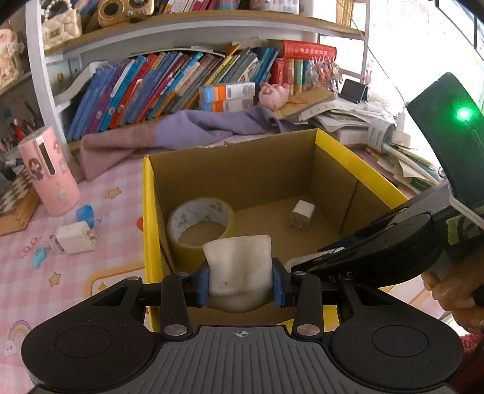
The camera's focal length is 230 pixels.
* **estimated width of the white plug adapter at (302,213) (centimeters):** 2.9
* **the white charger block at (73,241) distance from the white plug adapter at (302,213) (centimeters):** 33.9
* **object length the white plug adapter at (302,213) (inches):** 1.6
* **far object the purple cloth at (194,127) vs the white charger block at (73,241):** purple cloth
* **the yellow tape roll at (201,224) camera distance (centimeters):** 32.2
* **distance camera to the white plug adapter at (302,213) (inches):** 12.1
